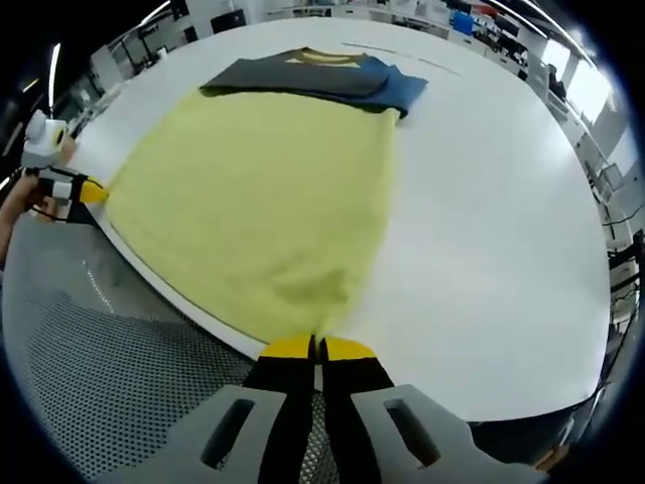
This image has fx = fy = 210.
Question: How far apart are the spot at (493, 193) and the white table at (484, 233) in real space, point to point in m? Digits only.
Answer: 0.055

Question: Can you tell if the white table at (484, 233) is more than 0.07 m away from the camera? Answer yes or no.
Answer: yes

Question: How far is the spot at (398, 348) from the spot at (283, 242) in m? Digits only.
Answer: 0.103

